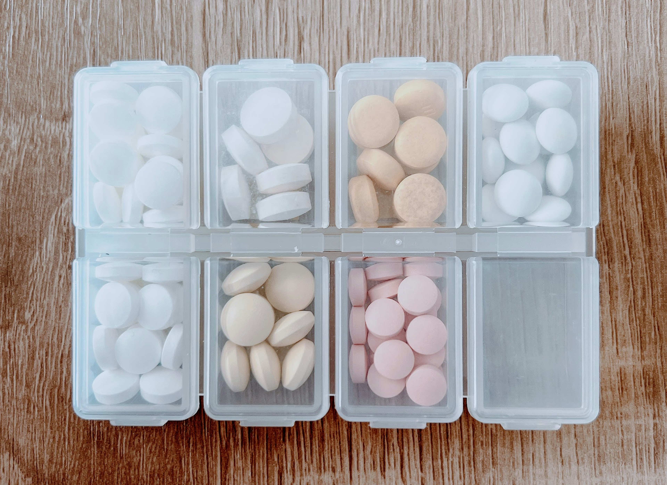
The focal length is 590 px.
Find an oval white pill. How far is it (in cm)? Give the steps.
Pixel: (283, 178)
Endpoints: (257, 184), (309, 173)
Size in pixels = √((309 - 257)² + (184 - 173)²) = 53 px
Real size ≈ 1.1 cm
Distance from the camera = focal length × real size / size in pixels = 590 × 1.1 / 53 = 12.2 cm
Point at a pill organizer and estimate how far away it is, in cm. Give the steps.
Pixel: (477, 285)
Endpoints: (77, 221), (597, 281)
Size in pixels = √((597 - 77)² + (281 - 221)²) = 523 px
Real size ≈ 11.7 cm
Distance from the camera = focal length × real size / size in pixels = 590 × 11.7 / 523 = 13.2 cm
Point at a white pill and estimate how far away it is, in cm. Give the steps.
Pixel: (283, 206)
Endpoints: (257, 211), (309, 201)
Size in pixels = √((309 - 257)² + (211 - 201)²) = 53 px
Real size ≈ 1.1 cm
Distance from the camera = focal length × real size / size in pixels = 590 × 1.1 / 53 = 12.2 cm
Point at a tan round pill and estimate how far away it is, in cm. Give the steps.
Pixel: (420, 143)
Endpoints: (403, 164), (437, 121)
Size in pixels = √((437 - 403)² + (164 - 121)²) = 55 px
Real size ≈ 1.2 cm
Distance from the camera = focal length × real size / size in pixels = 590 × 1.2 / 55 = 12.9 cm
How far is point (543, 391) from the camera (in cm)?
13.1
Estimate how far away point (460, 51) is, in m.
0.141
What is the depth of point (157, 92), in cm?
12.8
